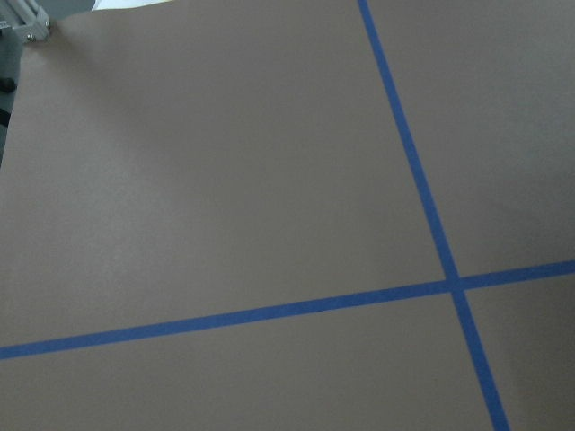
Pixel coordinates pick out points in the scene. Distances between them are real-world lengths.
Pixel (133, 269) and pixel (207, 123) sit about 6 inches from each other.
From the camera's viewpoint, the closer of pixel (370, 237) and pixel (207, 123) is pixel (370, 237).
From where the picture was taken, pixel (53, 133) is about 17 inches away.
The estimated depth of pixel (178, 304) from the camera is 13 inches.
